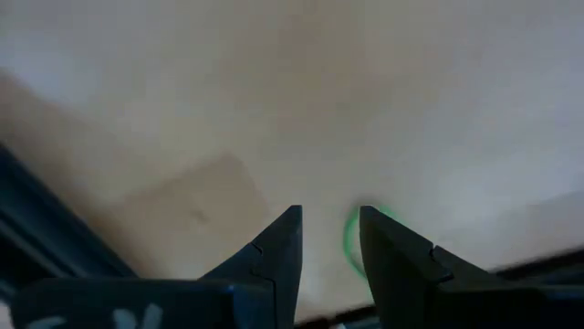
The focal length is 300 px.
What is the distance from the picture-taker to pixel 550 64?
0.404 feet

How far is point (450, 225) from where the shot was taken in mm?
166

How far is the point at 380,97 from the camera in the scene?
0.436 ft

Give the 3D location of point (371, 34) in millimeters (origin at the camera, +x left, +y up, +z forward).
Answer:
(-32, 55, 120)

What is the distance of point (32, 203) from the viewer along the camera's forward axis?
0.148 m

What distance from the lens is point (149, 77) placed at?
0.132 metres

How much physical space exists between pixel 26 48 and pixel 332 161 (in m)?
0.147

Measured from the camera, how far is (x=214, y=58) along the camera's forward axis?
0.418 ft

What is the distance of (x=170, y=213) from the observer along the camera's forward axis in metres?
0.169

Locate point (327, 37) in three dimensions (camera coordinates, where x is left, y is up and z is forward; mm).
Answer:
(-13, 54, 122)

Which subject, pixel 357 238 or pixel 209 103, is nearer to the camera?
pixel 209 103

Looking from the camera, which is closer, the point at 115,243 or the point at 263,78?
the point at 263,78

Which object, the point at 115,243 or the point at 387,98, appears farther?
the point at 115,243

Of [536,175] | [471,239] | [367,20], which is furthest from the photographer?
[471,239]

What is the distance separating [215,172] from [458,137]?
0.122m

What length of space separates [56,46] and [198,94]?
0.208 feet

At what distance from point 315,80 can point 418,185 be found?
7.7 cm

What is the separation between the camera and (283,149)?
0.147 meters

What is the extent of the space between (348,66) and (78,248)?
6.65 inches

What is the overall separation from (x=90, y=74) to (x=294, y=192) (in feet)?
0.364

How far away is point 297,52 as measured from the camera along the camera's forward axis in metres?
0.125

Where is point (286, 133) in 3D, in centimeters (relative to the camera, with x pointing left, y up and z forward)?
(0.4, 1.6, 14.3)

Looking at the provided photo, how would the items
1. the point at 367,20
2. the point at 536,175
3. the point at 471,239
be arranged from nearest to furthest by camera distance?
the point at 367,20 < the point at 536,175 < the point at 471,239
